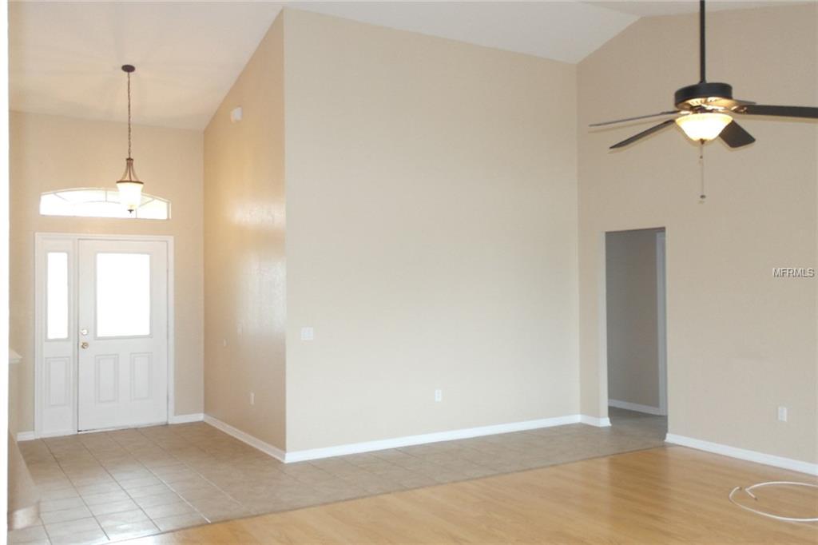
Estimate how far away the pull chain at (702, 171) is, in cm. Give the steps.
Edge pixels: (701, 140), (702, 201)
True span ≈ 31.9 cm
Span in the image = √((702 - 701)² + (201 - 140)²) = 61 px
Focal length ≈ 680 px
Distance from the camera = focal length × true span / span in the image = 680 × 31.9 / 61 = 355.6 cm
